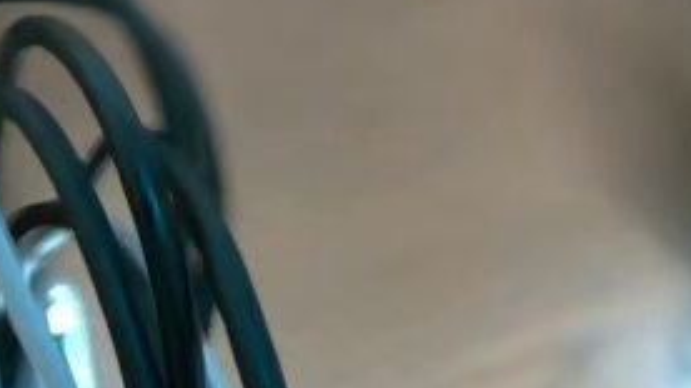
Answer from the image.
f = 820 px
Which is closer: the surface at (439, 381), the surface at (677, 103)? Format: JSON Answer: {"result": "surface at (439, 381)"}
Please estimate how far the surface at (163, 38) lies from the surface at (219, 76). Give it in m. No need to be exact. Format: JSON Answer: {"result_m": 0.02}
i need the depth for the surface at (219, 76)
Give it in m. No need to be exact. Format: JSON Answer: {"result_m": 0.25}
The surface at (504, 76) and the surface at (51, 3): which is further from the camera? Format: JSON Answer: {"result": "surface at (504, 76)"}
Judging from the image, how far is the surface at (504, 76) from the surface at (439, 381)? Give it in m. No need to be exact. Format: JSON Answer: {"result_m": 0.12}
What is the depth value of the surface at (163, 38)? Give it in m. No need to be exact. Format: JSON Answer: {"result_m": 0.25}
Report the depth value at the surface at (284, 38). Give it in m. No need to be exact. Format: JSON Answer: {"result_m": 0.27}
